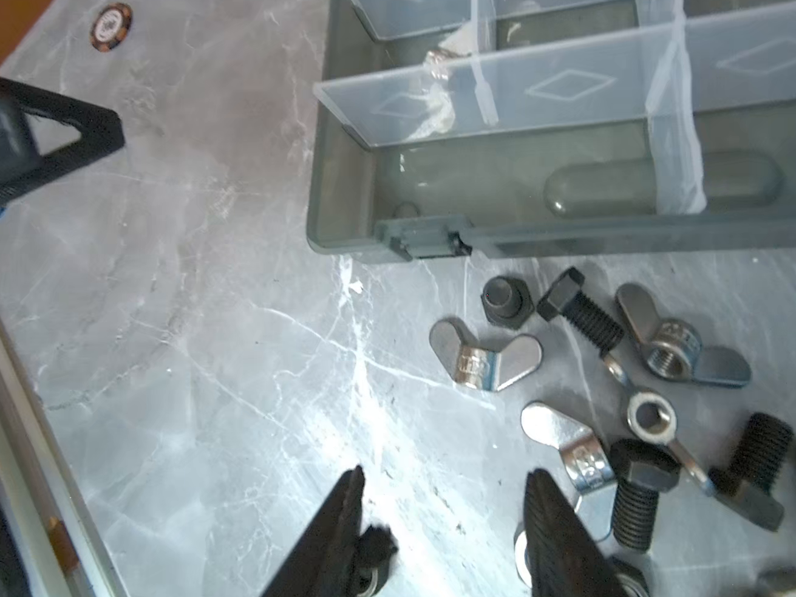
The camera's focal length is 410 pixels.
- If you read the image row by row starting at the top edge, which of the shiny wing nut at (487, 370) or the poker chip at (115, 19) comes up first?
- the poker chip
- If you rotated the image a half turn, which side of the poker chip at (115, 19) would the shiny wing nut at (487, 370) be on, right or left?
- left
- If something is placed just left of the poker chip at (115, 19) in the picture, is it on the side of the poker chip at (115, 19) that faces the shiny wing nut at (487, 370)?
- no
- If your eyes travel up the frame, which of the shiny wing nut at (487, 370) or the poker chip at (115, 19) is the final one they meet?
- the poker chip
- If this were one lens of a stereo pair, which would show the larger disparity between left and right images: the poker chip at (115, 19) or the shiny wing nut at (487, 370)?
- the shiny wing nut
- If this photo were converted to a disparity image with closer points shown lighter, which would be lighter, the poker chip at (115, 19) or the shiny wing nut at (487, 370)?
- the shiny wing nut
